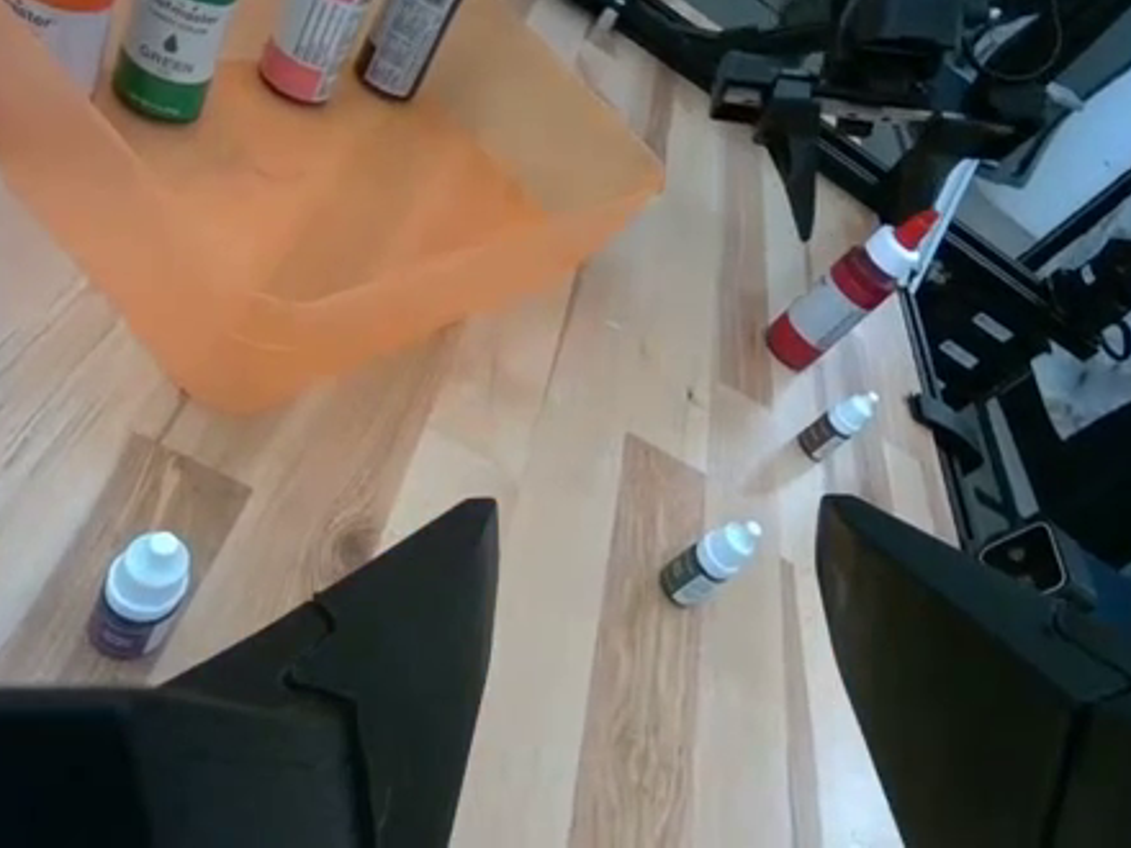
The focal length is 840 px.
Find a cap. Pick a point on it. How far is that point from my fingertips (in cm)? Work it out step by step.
Where the fingertips would meet: at (666, 539), depth ≈ 11.0 cm
Cap: at (147, 582), depth ≈ 19.8 cm
Forward = object depth - fingertip depth = 19.8 - 11.0 = 8.8 cm
Right of the fingertips ≈ -11.6 cm
Down from the fingertips ≈ 2.6 cm
Distance = √(forward² + right² + down²) = √(8.8² + (-11.6)² + 2.6²) = 14.8 cm
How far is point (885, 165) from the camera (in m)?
0.81
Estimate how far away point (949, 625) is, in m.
0.07
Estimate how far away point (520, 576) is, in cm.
30.8
